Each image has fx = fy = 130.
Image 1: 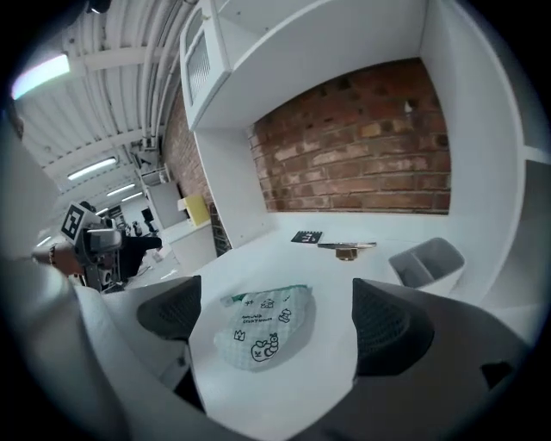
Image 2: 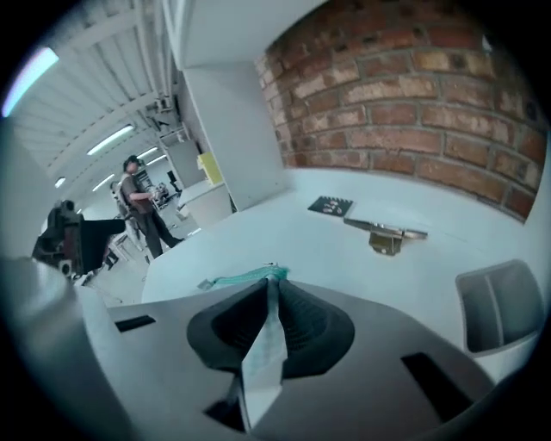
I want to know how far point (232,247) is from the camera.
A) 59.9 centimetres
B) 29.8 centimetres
B
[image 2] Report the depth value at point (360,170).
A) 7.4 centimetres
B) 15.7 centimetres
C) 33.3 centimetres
C
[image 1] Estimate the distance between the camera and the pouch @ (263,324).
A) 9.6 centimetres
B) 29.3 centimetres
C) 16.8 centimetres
C
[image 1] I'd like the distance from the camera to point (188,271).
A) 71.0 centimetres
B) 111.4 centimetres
B
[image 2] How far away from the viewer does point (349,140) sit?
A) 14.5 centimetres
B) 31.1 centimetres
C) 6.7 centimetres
B
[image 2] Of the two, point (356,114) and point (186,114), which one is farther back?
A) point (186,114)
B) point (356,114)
A
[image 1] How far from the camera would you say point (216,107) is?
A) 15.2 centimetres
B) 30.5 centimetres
B
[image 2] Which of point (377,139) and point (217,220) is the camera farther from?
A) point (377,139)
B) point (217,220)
B
